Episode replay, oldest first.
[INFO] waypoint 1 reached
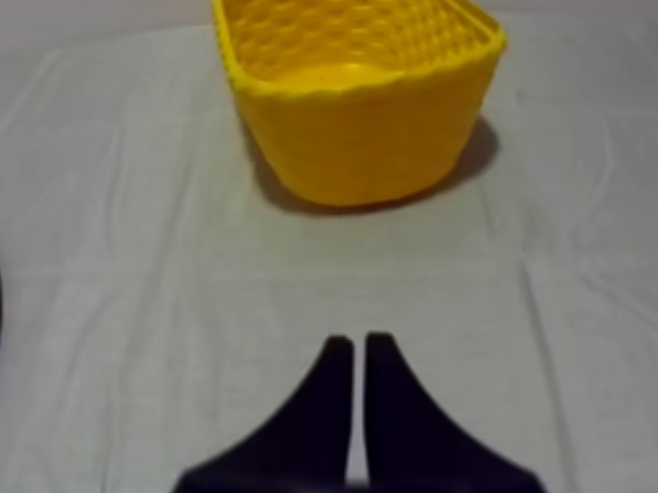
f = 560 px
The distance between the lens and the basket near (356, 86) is 28.5 cm.
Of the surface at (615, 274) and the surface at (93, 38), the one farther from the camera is the surface at (93, 38).
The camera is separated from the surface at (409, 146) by 33.0 cm.
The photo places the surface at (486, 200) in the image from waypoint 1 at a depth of 36.9 cm.
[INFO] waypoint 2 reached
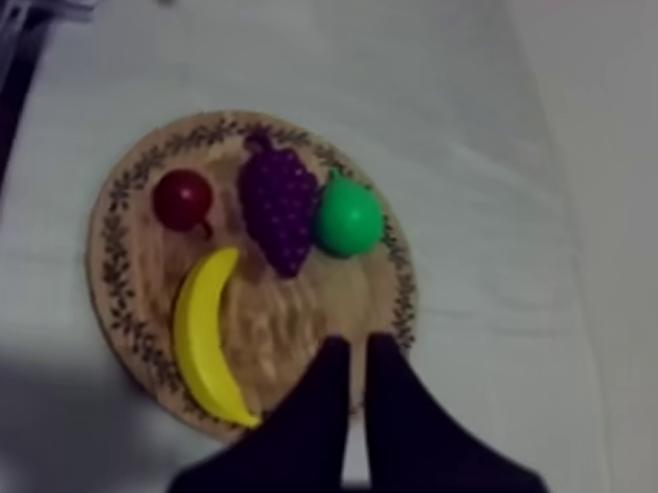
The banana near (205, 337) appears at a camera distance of 38.5 cm.
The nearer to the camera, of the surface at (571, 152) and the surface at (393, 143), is the surface at (393, 143).
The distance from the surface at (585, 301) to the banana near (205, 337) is 51.5 cm.
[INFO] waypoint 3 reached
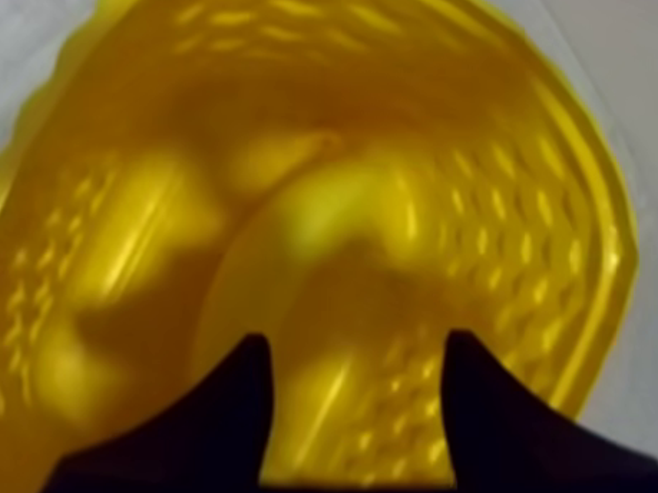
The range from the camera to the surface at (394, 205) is 23.1 cm.
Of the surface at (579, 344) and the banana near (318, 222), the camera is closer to the surface at (579, 344).
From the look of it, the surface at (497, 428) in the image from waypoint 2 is 53.6 cm from the camera.
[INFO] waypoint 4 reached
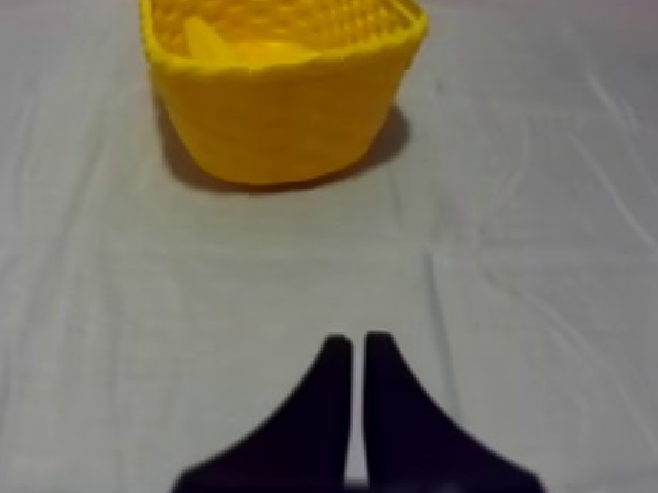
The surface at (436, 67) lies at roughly 48.6 cm from the camera.
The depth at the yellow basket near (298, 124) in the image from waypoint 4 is 31.9 cm.
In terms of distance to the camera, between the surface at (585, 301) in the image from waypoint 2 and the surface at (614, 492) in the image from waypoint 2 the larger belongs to the surface at (585, 301) in the image from waypoint 2.
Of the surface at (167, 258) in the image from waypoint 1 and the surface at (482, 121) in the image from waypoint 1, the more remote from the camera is the surface at (482, 121) in the image from waypoint 1.
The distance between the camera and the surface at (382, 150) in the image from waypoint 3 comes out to 22.0 cm.
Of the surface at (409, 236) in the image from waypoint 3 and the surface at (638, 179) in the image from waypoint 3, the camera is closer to the surface at (409, 236) in the image from waypoint 3.
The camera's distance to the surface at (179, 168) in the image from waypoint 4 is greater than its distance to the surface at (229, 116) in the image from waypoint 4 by 6.4 cm.
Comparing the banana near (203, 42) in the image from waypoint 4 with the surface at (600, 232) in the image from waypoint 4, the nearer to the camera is the surface at (600, 232) in the image from waypoint 4.
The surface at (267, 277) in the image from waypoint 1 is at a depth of 33.9 cm.
